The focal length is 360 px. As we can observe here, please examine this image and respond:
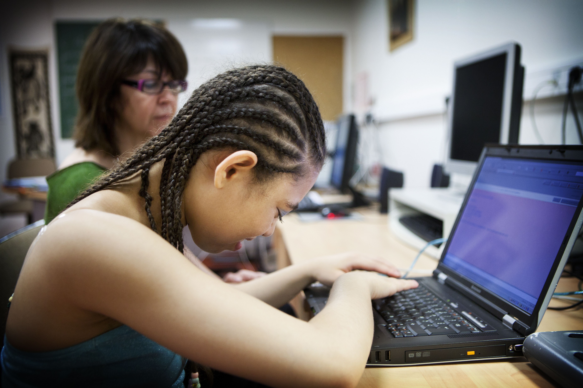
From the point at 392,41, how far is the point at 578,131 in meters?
1.69

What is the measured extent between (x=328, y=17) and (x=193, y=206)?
3654 mm

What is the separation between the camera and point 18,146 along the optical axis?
3814 millimetres

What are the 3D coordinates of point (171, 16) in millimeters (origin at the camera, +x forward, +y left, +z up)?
(3693, 1228, 1811)

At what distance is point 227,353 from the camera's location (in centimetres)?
44

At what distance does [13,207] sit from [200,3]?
2.63 meters

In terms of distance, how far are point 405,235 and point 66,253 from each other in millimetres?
1006

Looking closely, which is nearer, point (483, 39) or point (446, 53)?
point (483, 39)

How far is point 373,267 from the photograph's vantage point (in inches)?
31.5

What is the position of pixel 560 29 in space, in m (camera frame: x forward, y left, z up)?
(1.08, -0.80, 0.49)

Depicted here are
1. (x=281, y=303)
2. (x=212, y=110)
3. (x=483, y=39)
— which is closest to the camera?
(x=212, y=110)

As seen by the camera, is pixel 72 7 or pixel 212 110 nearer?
pixel 212 110

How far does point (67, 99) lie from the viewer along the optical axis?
3.75m

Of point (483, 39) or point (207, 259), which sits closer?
point (483, 39)

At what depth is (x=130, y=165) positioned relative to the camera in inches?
23.5

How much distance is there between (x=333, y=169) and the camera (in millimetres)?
2148

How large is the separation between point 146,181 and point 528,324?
634 mm

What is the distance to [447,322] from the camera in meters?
0.59

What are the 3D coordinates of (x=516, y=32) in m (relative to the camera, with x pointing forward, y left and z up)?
(1.27, -0.79, 0.57)

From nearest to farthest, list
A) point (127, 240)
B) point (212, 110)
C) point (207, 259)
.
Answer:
point (127, 240) < point (212, 110) < point (207, 259)

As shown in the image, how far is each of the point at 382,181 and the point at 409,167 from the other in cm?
58

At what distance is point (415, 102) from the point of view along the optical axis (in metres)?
2.03

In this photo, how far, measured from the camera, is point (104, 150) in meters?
1.14
